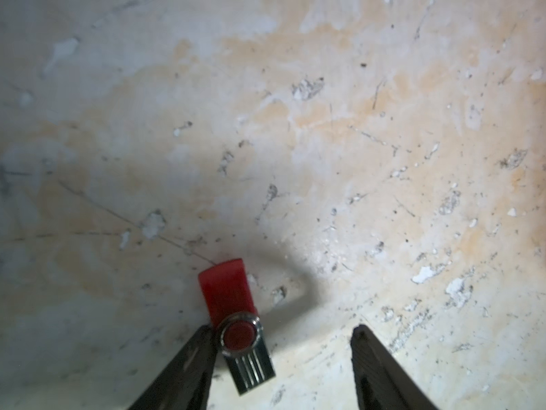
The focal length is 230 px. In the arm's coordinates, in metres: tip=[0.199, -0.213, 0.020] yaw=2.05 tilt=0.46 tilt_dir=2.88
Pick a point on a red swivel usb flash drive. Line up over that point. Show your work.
Red swivel usb flash drive: at (232, 312)
Going straight down, the gripper lands at: (282, 319)
Gap right in the picture ~ -0.022 m
Gap up in the picture ~ 0.012 m
Picture right, in the arm's axes = (cos(yaw), sin(yaw)) = (cos(2.05), sin(2.05)) = (-0.461, 0.887)
Picture up, in the arm's axes = (-sin(yaw), cos(yaw)) = (-0.887, -0.461)
Move = gap right * picture right + gap up * picture up = -0.022 * (-0.461, 0.887) + 0.012 * (-0.887, -0.461) = (-0.001, -0.025) m
Goal = tip + move = (0.199, -0.213) + (-0.001, -0.025) = (0.198, -0.238) m
Distance to move = sqrt((-0.001)**2 + (-0.025)**2) = 0.025 m
Lined up to begin with (within 0.02 m)? 0.025 >= 0.02, so no
